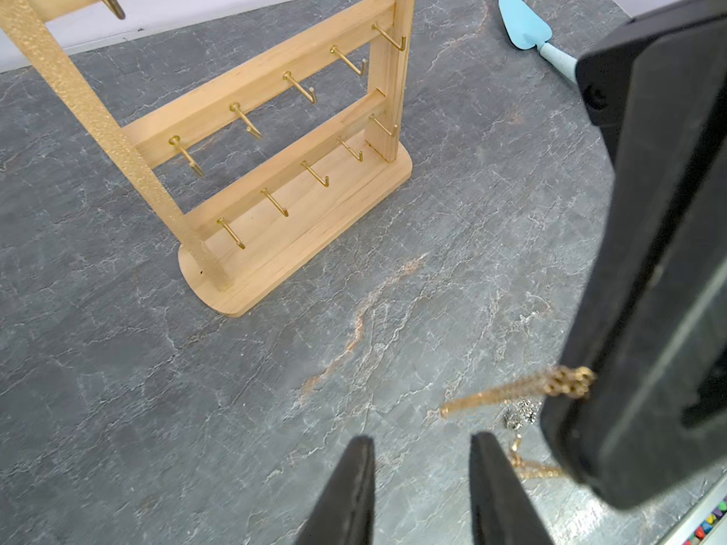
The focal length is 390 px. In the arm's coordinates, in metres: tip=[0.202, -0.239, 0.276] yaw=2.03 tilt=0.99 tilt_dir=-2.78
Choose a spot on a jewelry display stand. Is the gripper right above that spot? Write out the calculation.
Jewelry display stand: at (245, 88)
Spot straight below the gripper: (370, 466)
Gap right in the picture ≈ -0.094 m
Gap up in the picture ≈ 0.191 m
Picture right, in the arm's axes = (cos(yaw), sin(yaw)) = (cos(2.03), sin(2.03)) = (-0.443, 0.896)
Picture up, in the arm's axes = (-sin(yaw), cos(yaw)) = (-0.896, -0.443)
Move = gap right × picture right + gap up × picture up = -0.094 × (-0.443, 0.896) + 0.191 × (-0.896, -0.443) = (-0.129, -0.169) m
Target = tip + move = (0.202, -0.239) + (-0.129, -0.169) = (0.073, -0.408) m
Distance to move = √((-0.129)² + (-0.169)²) = 0.213 m
Lined up (within 0.02 m)? 0.213 ≥ 0.02, so no
